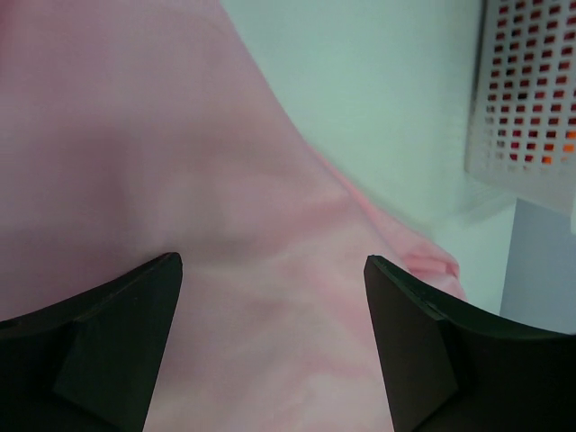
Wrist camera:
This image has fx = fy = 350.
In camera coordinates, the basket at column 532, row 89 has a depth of 0.29 metres.
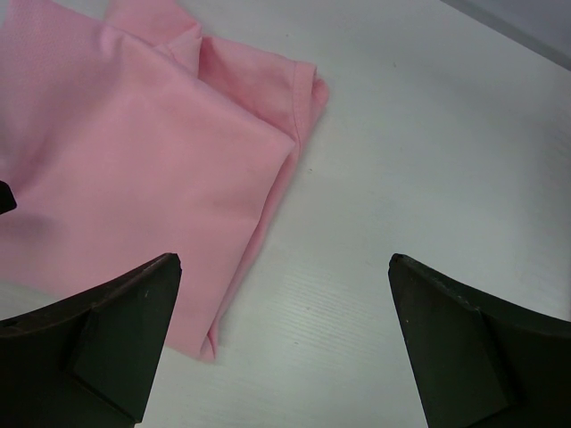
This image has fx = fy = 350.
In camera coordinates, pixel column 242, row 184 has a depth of 0.22 metres.
